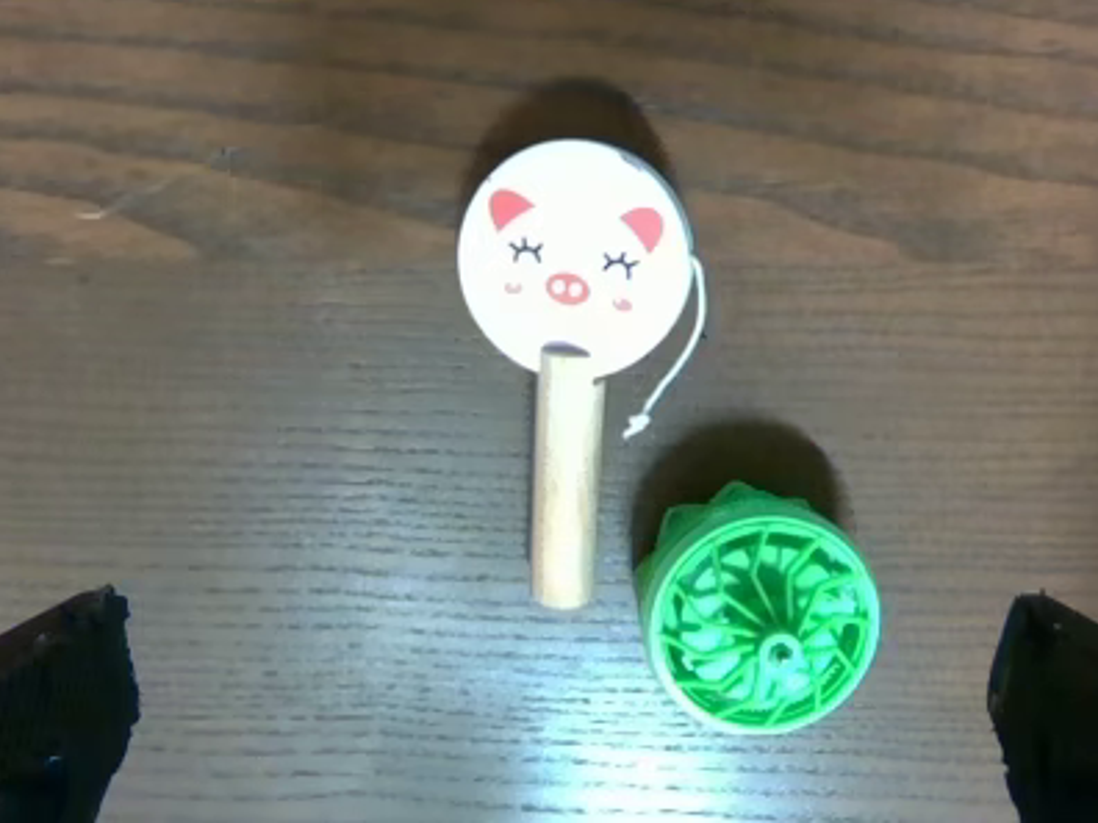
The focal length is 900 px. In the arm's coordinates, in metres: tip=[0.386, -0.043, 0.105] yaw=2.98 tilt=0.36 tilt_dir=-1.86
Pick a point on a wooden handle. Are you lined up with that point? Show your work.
Wooden handle: at (572, 392)
Spot straight below the gripper: (522, 420)
Error right in the picture ~ 0.010 m
Error up in the picture ~ 0.010 m
Picture right, in the arm's axes = (cos(yaw), sin(yaw)) = (cos(2.98), sin(2.98)) = (-0.987, 0.161)
Picture up, in the arm's axes = (-sin(yaw), cos(yaw)) = (-0.161, -0.987)
Move = error right * picture right + error up * picture up = 0.010 * (-0.987, 0.161) + 0.010 * (-0.161, -0.987) = (-0.011, -0.008) m
Target = tip + move = (0.386, -0.043) + (-0.011, -0.008) = (0.375, -0.051) m
Length of the move = sqrt((-0.011)**2 + (-0.008)**2) = 0.014 m
Lined up (within 0.02 m)? 0.014 < 0.02, so yes
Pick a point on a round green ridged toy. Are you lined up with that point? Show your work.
Round green ridged toy: at (755, 588)
Spot straight below the gripper: (522, 420)
Error right in the picture ~ 0.049 m
Error up in the picture ~ -0.031 m
Picture right, in the arm's axes = (cos(yaw), sin(yaw)) = (cos(2.98), sin(2.98)) = (-0.987, 0.161)
Picture up, in the arm's axes = (-sin(yaw), cos(yaw)) = (-0.161, -0.987)
Move = error right * picture right + error up * picture up = 0.049 * (-0.987, 0.161) + (-0.031) * (-0.161, -0.987) = (-0.043, 0.038) m
Target = tip + move = (0.386, -0.043) + (-0.043, 0.038) = (0.343, -0.005) m
Length of the move = sqrt((-0.043)**2 + 0.038**2) = 0.057 m
Lined up (within 0.02 m)? 0.057 >= 0.02, so no
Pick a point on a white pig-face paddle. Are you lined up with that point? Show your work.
White pig-face paddle: at (578, 267)
Spot straight below the gripper: (522, 420)
Error right in the picture ~ 0.010 m
Error up in the picture ~ 0.036 m
Picture right, in the arm's axes = (cos(yaw), sin(yaw)) = (cos(2.98), sin(2.98)) = (-0.987, 0.161)
Picture up, in the arm's axes = (-sin(yaw), cos(yaw)) = (-0.161, -0.987)
Move = error right * picture right + error up * picture up = 0.010 * (-0.987, 0.161) + 0.036 * (-0.161, -0.987) = (-0.016, -0.034) m
Target = tip + move = (0.386, -0.043) + (-0.016, -0.034) = (0.370, -0.077) m
Length of the move = sqrt((-0.016)**2 + (-0.034)**2) = 0.038 m
Lined up (within 0.02 m)? 0.038 >= 0.02, so no
